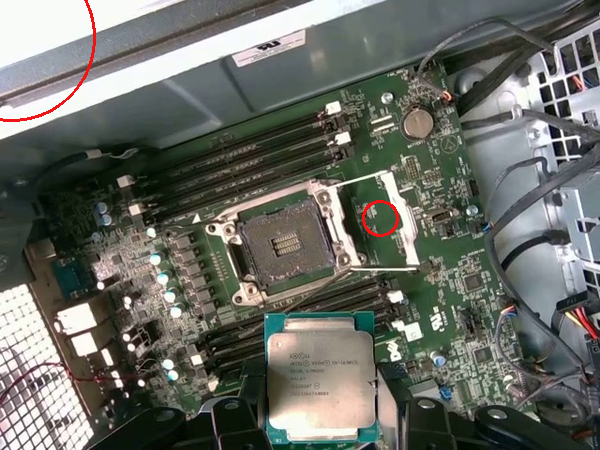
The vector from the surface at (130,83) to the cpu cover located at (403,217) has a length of 0.203 meters.
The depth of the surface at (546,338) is 0.287 meters.
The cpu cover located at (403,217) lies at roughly 0.267 meters from the camera.
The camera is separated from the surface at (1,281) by 0.219 meters.
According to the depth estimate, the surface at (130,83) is 0.113 meters from the camera.
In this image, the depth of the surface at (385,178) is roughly 0.262 meters.
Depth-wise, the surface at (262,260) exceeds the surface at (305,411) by 0.126 meters.
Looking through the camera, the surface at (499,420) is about 0.097 meters away.
